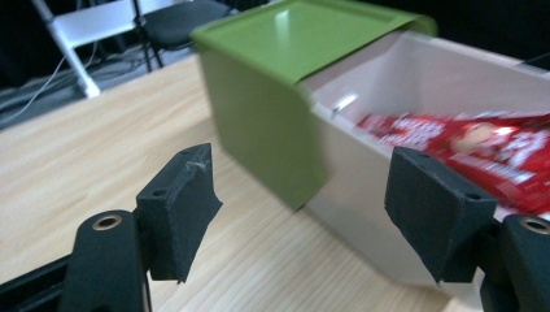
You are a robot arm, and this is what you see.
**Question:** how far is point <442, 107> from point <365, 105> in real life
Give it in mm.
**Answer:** In the real scene, point <365, 105> and point <442, 107> are separated by 63 millimeters, point to point.

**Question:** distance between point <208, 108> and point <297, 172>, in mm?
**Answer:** The estimated distance from point <297, 172> to point <208, 108> is 211 millimeters.

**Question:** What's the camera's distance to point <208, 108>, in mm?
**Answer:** The distance between the camera and point <208, 108> comes out to 375 millimeters.

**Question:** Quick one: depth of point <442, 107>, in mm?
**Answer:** Measured from the camera, point <442, 107> is 237 millimeters away.

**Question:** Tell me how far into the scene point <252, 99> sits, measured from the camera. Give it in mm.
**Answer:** From where the picture was taken, point <252, 99> is about 207 millimeters away.

